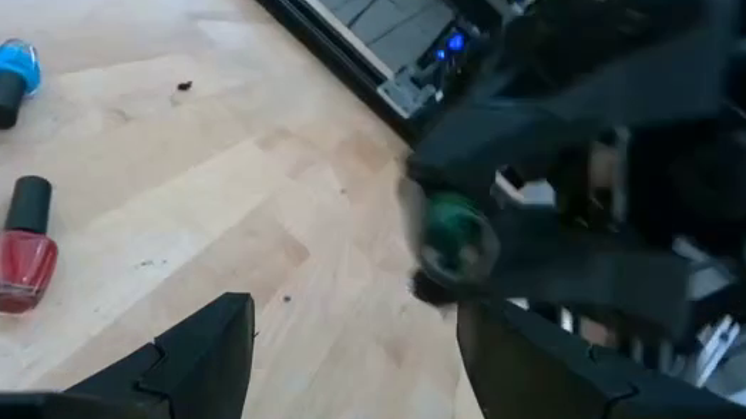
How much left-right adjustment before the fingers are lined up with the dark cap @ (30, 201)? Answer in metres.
left by 0.133 m

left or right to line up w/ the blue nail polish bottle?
left

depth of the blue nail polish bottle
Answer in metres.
0.238 m

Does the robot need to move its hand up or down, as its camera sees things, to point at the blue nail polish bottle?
up

